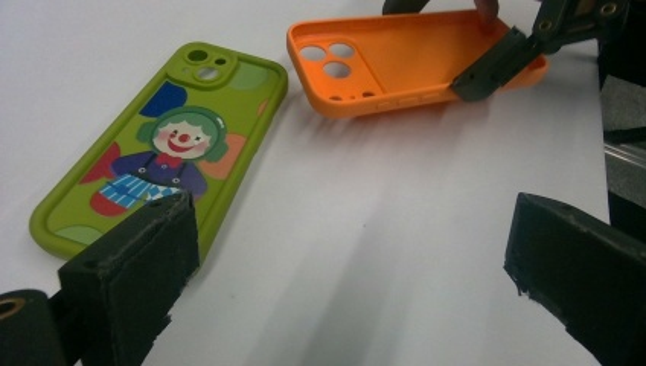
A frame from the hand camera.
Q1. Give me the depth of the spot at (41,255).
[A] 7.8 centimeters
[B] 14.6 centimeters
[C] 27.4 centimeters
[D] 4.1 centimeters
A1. [B] 14.6 centimeters

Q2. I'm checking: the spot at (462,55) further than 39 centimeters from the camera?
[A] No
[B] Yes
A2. [A] No

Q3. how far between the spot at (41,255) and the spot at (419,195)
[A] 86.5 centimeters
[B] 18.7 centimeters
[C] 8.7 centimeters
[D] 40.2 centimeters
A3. [B] 18.7 centimeters

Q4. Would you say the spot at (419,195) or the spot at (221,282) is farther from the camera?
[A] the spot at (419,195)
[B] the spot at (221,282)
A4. [A] the spot at (419,195)

